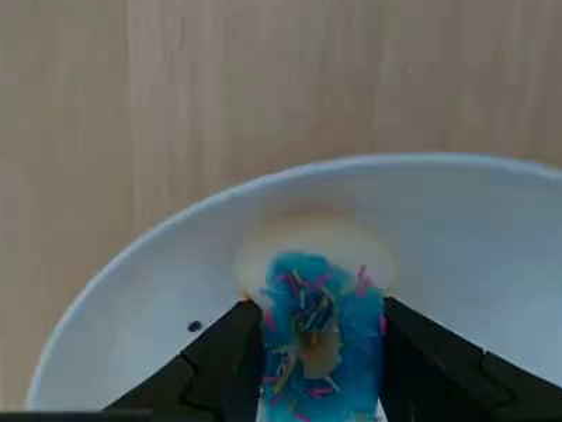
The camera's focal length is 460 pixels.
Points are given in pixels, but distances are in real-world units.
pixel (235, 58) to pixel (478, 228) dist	6.6 cm
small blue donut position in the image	(319, 343)
